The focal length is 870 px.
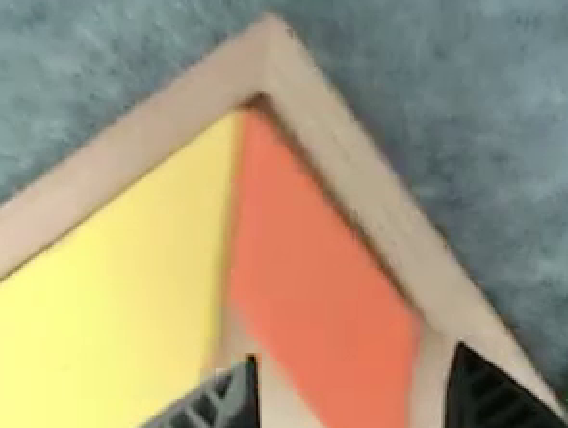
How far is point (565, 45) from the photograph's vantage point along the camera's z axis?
150 millimetres

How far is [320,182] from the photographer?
0.478ft

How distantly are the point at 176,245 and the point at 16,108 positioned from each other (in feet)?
0.124

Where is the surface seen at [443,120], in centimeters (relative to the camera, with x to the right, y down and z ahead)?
(2.8, -1.6, 15.2)

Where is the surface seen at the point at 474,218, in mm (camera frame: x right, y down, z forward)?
(34, 1, 154)

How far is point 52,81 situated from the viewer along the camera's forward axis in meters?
0.153

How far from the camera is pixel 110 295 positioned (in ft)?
0.473

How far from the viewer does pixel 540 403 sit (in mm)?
107

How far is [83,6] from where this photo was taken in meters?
0.152

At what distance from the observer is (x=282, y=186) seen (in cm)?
14.3

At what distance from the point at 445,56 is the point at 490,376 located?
0.062m

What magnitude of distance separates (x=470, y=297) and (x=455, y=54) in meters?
0.042

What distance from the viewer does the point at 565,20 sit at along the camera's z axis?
14.9 centimetres

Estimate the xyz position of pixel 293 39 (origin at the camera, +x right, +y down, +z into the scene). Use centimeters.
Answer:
(0.2, -2.8, 14.3)

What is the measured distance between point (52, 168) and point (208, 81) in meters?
0.033

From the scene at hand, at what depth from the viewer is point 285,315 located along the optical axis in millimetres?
139

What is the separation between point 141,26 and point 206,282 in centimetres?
4.5

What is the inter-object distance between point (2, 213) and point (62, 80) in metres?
0.025
